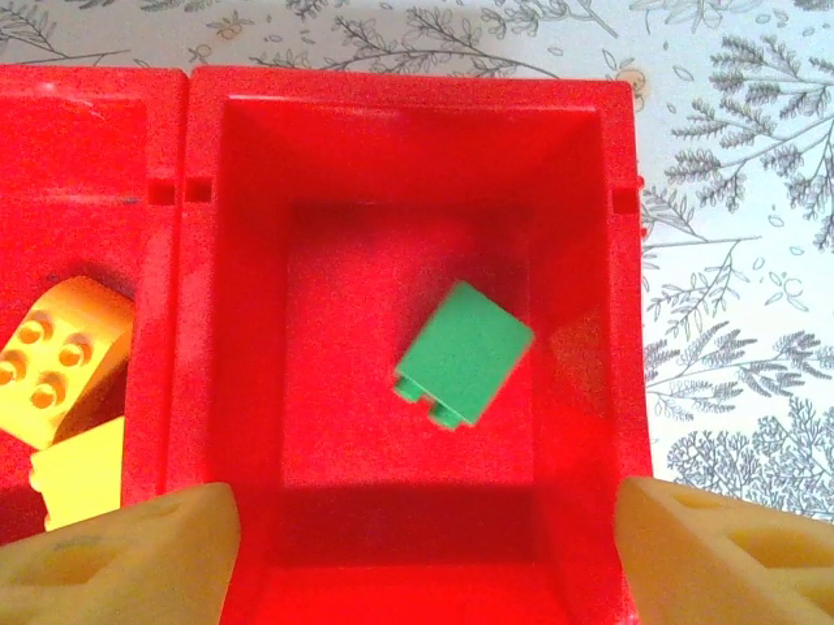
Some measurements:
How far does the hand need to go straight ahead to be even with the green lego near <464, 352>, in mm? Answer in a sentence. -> The along-axis distance from the fingertips to the green lego near <464, 352> works out to 80 millimetres.
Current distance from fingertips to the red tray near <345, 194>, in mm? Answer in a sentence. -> Measured at the fingertips, my distance to the red tray near <345, 194> is 135 millimetres.
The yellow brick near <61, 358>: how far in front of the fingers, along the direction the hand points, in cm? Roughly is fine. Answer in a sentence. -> To be level with the yellow brick near <61, 358>, the gripper must still advance 8 centimetres.
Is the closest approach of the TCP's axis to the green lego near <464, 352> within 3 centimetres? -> Yes.
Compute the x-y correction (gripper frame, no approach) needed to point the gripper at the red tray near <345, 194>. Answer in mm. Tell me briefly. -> Go 29 millimetres to the left and 30 millimetres up.
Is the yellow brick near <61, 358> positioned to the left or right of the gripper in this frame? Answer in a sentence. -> To reach the yellow brick near <61, 358>, the hand has to go left.
